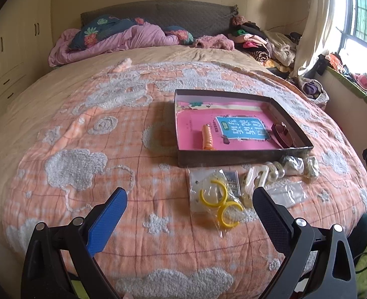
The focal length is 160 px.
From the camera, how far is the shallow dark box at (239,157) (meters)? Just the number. 0.252
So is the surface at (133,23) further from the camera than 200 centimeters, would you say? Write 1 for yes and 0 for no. 0
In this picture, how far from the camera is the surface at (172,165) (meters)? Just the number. 0.258
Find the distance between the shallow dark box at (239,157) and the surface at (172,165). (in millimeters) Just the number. 114
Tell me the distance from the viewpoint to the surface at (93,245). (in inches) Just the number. 2.2
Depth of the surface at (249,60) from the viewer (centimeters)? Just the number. 99.1
